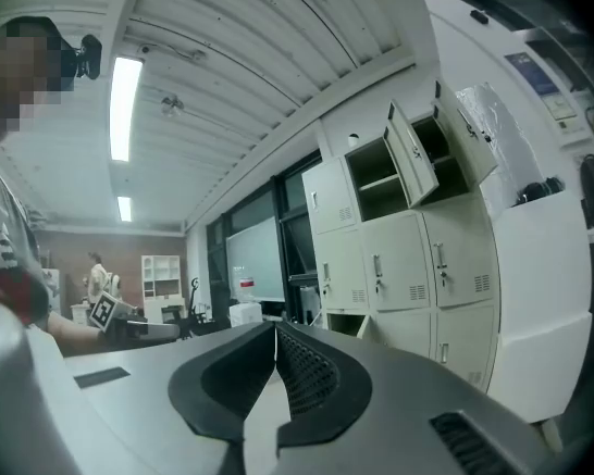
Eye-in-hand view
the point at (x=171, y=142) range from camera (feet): 5.2
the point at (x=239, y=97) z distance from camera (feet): 4.3
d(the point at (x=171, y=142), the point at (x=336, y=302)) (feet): 8.2
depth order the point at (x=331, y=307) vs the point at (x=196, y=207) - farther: point at (x=196, y=207)
